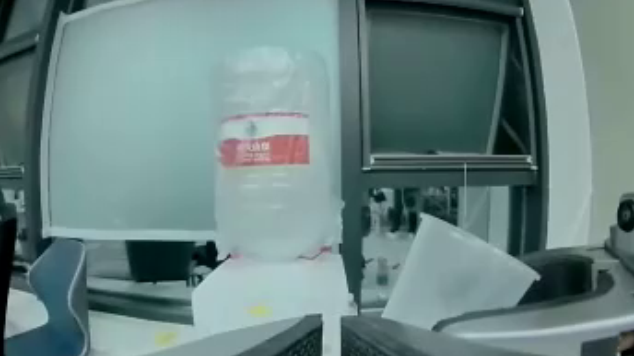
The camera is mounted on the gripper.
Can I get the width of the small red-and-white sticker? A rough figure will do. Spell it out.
nine centimetres

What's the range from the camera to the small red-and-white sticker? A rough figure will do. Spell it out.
fifty-one centimetres

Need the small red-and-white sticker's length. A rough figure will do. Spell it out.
eighteen centimetres

